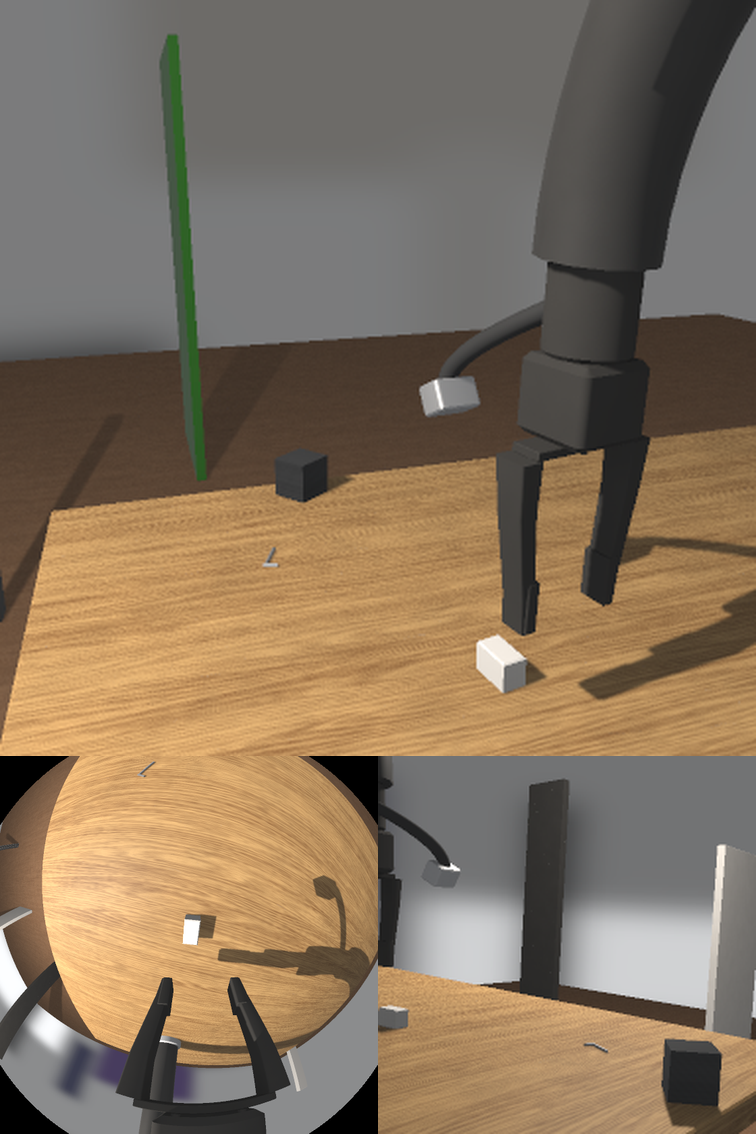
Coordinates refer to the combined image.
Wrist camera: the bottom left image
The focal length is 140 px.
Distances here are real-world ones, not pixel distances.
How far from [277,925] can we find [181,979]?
179mm

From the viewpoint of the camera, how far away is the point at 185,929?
166 millimetres

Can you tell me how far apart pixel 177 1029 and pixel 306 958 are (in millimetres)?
352

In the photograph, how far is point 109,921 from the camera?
7.51 inches

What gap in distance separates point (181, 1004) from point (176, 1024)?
0.092 meters

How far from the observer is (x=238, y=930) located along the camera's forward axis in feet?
0.615

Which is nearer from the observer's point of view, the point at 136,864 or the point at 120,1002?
the point at 136,864

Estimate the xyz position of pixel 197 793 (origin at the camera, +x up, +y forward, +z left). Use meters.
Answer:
(0.191, 0.100, -0.011)

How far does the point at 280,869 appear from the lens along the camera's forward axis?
0.141 meters

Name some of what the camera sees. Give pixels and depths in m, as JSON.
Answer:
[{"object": "block", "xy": [191, 929], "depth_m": 0.166}]

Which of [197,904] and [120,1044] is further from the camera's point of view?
[120,1044]

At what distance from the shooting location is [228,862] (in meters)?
0.145

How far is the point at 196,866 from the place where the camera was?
0.151 meters

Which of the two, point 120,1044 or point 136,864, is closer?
point 136,864

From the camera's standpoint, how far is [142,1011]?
29.5cm

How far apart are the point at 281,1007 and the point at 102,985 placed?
434mm

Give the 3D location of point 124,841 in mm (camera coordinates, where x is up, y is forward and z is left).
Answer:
(136, 135, 85)

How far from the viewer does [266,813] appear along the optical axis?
10.3 centimetres
